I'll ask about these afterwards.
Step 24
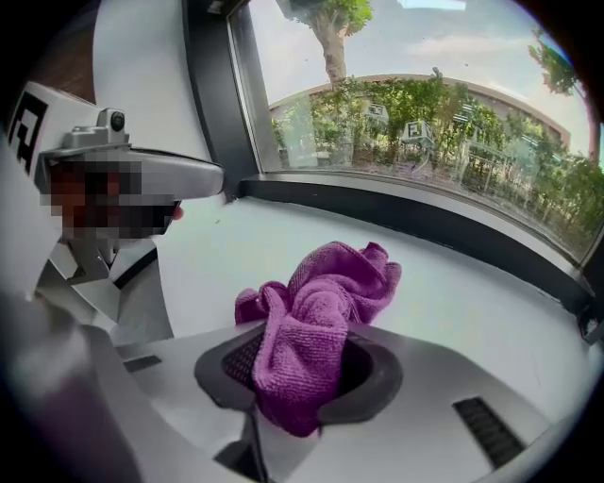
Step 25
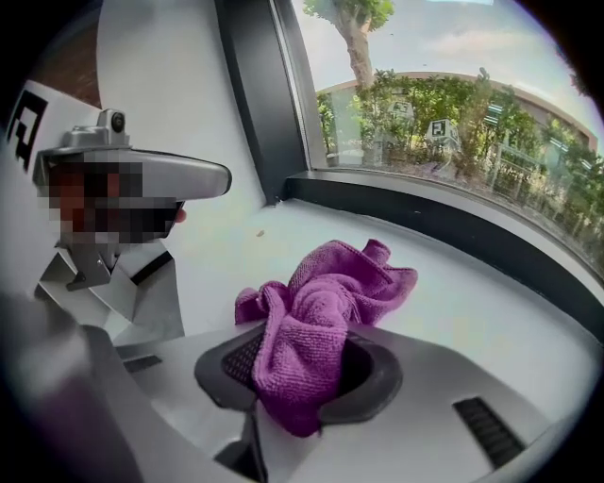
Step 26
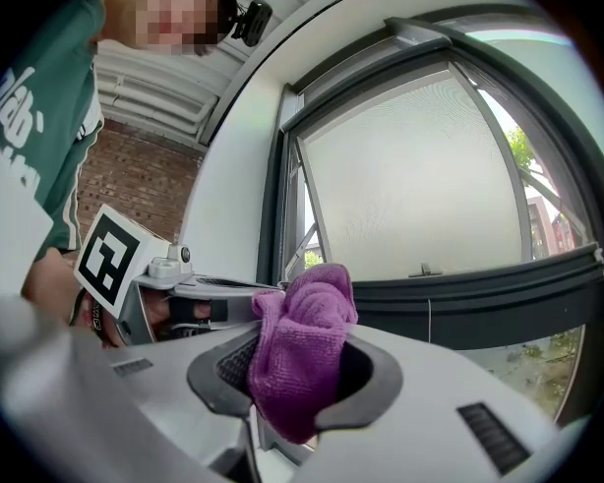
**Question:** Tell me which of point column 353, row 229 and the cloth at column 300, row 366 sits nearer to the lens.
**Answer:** The cloth at column 300, row 366

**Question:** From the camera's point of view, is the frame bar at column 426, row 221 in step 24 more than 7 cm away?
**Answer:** Yes

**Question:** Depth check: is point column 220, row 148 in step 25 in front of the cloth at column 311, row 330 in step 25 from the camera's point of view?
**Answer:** No

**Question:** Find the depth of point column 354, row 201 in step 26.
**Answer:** 55.0 cm

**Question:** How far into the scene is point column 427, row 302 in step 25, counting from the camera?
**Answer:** 10.1 cm

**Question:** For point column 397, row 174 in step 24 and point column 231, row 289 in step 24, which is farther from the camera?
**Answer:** Point column 397, row 174 in step 24

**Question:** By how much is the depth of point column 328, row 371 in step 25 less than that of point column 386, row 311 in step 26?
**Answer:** 16.2 cm

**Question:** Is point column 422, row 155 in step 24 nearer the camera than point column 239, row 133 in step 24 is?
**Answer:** Yes

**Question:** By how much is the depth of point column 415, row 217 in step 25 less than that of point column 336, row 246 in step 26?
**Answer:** 44.9 cm

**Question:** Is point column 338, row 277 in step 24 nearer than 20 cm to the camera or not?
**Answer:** Yes

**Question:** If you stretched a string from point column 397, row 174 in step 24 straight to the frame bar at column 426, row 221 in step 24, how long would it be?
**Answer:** 11.4 cm

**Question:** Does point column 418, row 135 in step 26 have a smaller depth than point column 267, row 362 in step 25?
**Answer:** No

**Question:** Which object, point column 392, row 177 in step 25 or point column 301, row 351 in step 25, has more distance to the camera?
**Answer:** Point column 392, row 177 in step 25

